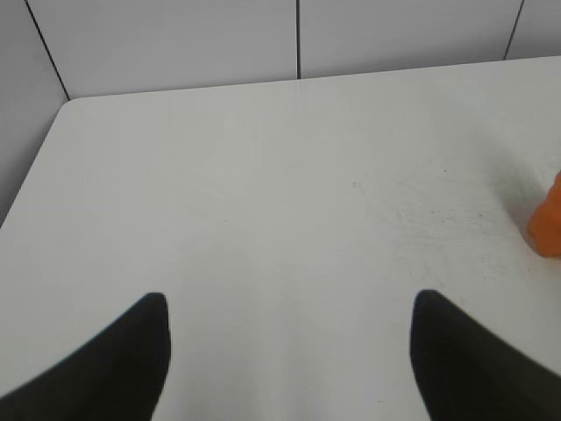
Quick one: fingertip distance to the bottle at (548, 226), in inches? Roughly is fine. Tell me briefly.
About 15 inches.

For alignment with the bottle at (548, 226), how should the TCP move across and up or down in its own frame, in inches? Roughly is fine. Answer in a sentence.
Shift 10 inches right and 4 inches down.

